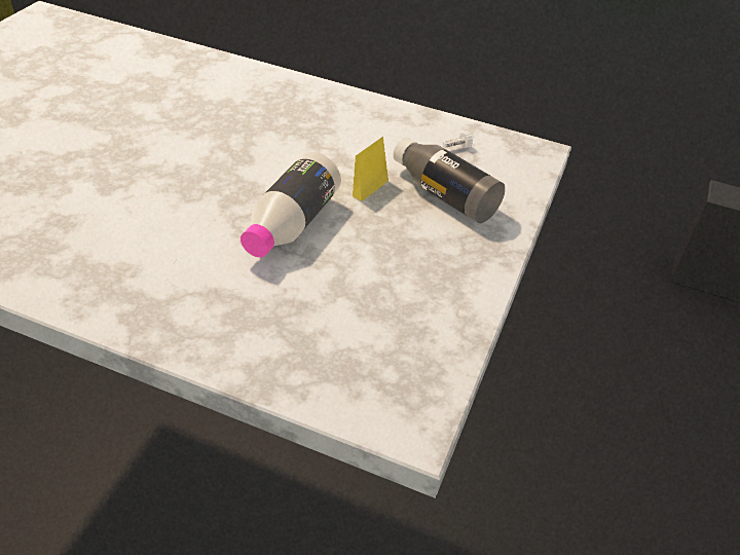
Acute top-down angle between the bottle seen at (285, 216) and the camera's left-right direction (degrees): 65
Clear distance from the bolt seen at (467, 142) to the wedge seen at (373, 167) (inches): 3.6
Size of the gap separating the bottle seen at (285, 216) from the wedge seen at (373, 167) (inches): 0.7
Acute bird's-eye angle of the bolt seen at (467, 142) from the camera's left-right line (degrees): 27
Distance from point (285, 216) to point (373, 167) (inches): 5.7
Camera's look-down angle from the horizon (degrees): 43
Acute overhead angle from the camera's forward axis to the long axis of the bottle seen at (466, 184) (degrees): 49
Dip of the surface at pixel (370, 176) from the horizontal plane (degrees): 76
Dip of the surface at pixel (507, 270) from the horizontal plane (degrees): 0
